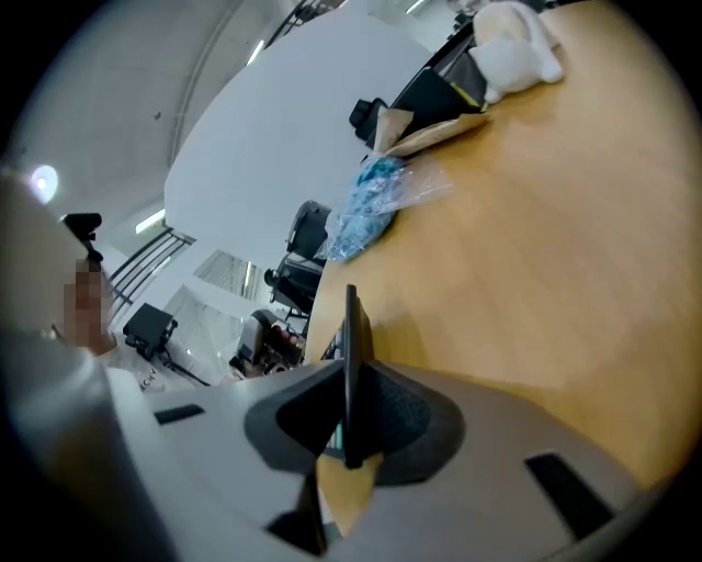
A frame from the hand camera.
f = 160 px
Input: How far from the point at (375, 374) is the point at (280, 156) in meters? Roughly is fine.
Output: 2.2 m.
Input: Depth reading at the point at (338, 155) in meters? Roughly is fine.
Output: 1.6 m.
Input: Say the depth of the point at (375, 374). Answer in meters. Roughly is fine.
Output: 0.1 m.
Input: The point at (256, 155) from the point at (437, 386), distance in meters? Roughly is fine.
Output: 2.4 m.
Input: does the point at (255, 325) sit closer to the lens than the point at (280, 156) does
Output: Yes.
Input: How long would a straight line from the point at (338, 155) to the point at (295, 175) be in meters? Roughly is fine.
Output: 0.5 m.
